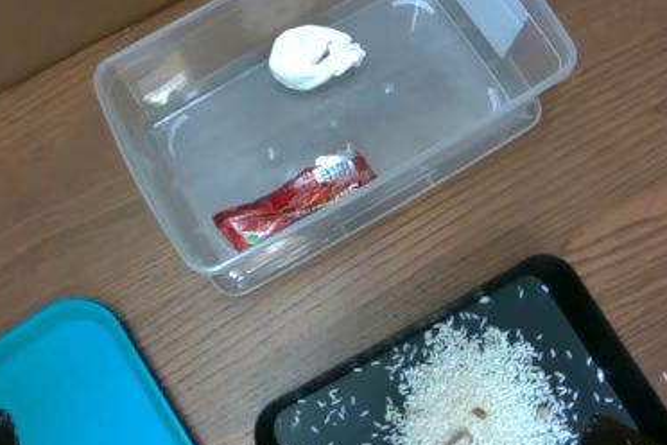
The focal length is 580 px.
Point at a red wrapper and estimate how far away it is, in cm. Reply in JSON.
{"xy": [341, 171], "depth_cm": 49.1}
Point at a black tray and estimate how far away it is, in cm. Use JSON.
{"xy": [540, 302], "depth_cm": 47.0}
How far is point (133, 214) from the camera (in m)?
0.515
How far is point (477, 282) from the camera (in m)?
0.481
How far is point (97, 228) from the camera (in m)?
0.514
